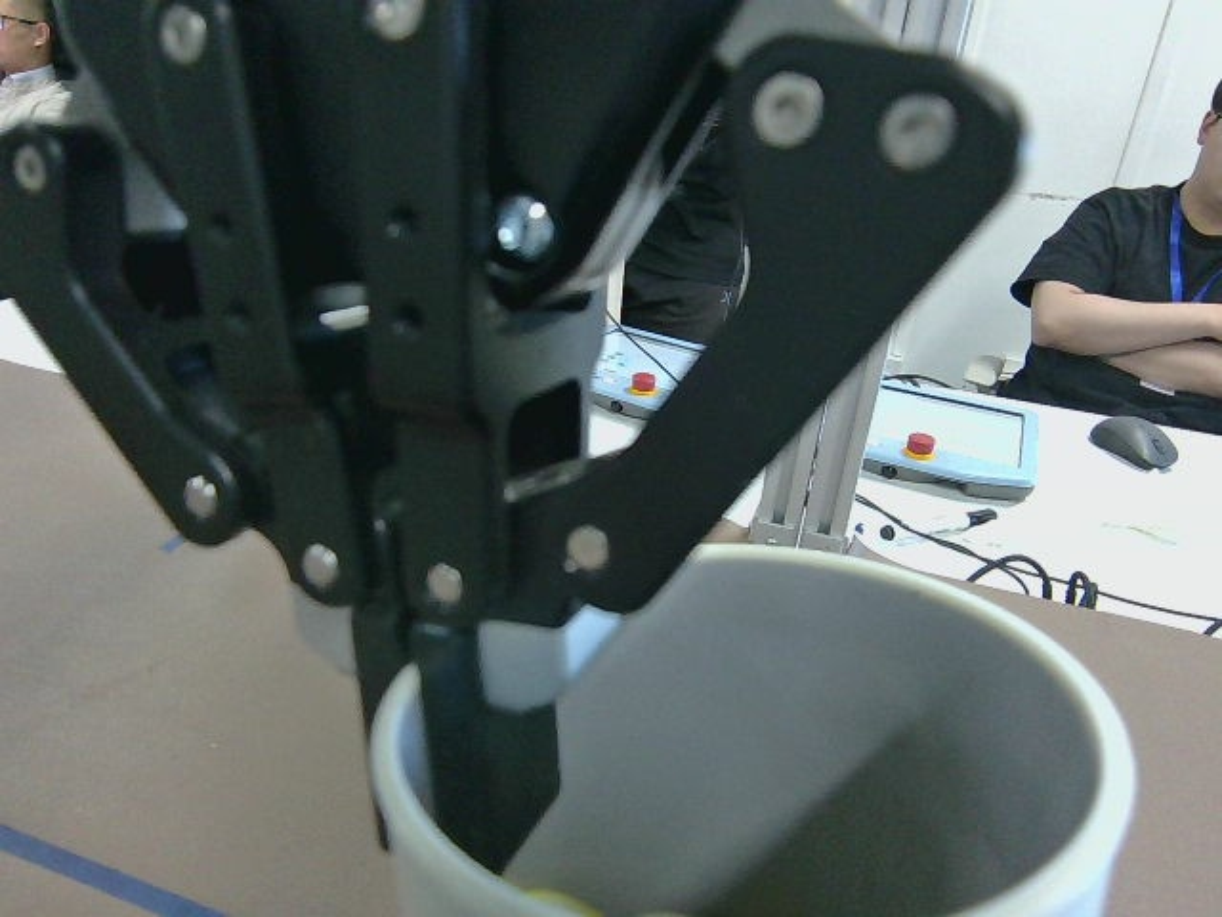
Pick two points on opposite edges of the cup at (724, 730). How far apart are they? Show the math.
Physical span: about 8.9 cm
Endpoints: (373, 730), (1125, 730)
Span in the image = 1125 - 373 = 752 px
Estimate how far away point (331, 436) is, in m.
0.104
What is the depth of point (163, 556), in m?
0.581
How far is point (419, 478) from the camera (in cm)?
10.3
